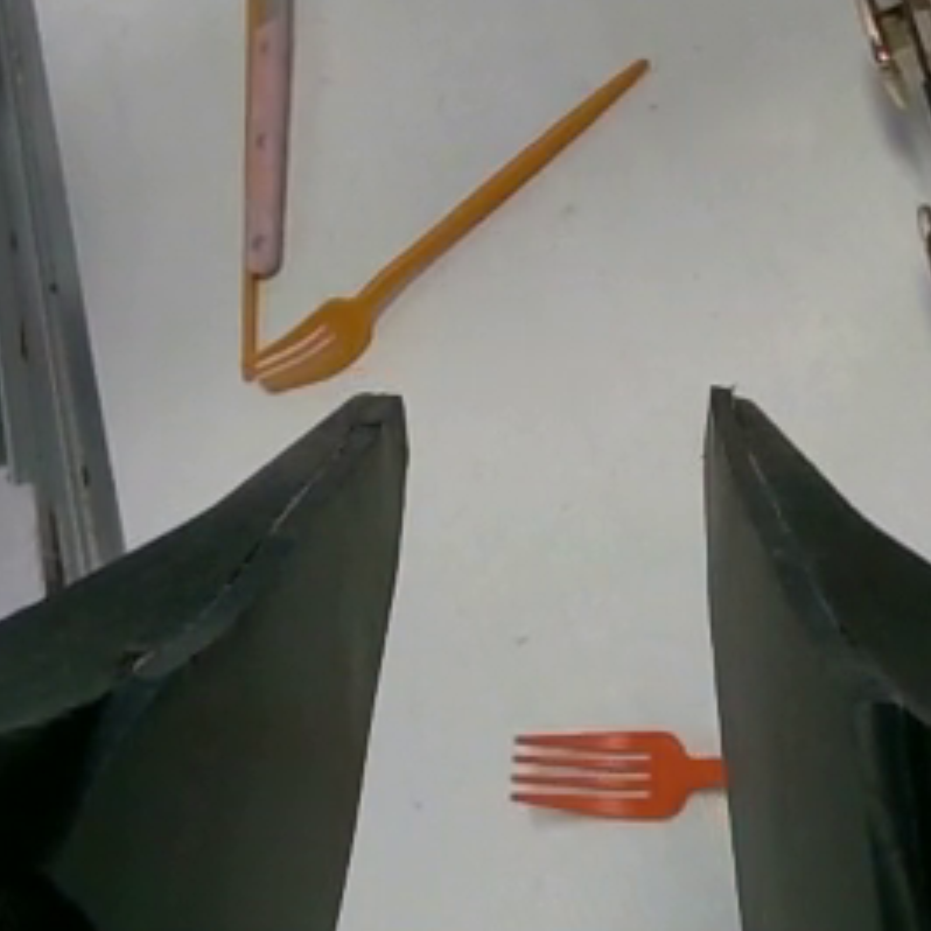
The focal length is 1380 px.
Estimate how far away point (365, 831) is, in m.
0.403
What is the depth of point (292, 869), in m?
0.098
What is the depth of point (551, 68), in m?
0.500
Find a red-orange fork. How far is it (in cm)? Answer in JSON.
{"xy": [610, 768], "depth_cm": 37.3}
